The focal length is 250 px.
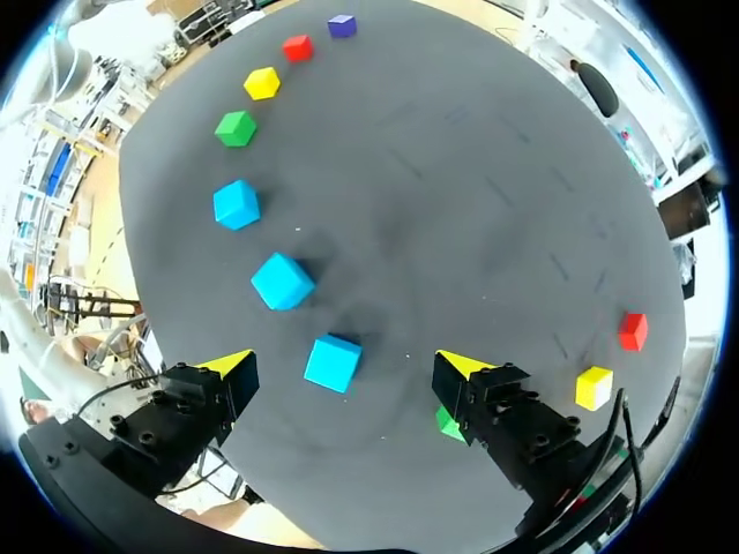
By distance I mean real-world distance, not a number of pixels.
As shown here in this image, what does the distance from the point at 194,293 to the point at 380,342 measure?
0.19m

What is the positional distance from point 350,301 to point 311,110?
20.2 cm

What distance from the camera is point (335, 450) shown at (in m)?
0.17

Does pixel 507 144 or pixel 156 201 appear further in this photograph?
pixel 156 201

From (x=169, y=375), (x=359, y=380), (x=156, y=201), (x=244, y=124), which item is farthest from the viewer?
(x=156, y=201)

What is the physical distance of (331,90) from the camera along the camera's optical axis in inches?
8.62

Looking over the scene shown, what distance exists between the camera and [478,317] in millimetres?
164

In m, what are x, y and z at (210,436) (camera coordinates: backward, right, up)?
(-0.055, -0.046, -0.054)

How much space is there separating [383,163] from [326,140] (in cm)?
6.2

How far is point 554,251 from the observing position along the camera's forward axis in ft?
0.52

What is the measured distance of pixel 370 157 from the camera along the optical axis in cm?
19.8

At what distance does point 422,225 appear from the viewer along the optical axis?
0.597 ft

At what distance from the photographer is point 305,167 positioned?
0.21 metres

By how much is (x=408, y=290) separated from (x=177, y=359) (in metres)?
0.25

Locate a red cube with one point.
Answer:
[632, 330]

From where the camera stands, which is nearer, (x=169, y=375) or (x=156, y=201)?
(x=169, y=375)

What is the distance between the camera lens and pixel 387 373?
17.0 centimetres

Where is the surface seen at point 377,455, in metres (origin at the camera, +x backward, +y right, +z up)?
(-0.160, 0.019, -0.156)
